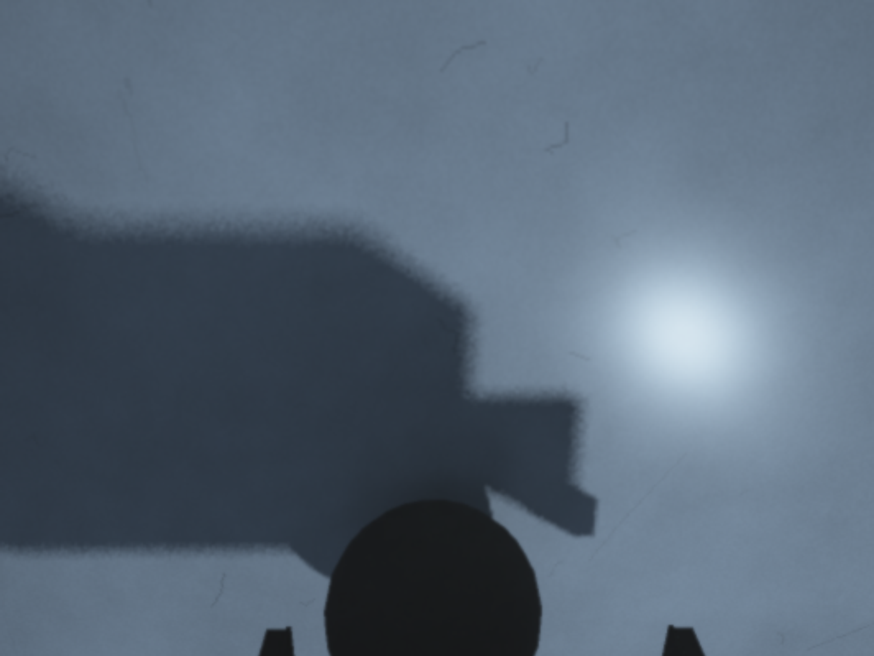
Determine if pixel x=795, y=323 is positioned left of the end effector.
No
Is the gripper's aim off pixel x=593, y=436 by no more than 2 cm?
No
Estimate the sideways and vertical offset of the ball from the gripper's line of sight. Answer in cm.
Left 0.9 cm and up 1.8 cm
Using the camera on my hand, how far up or down is pixel x=135, y=385 from where I point, in cm?
Up 4.5 cm
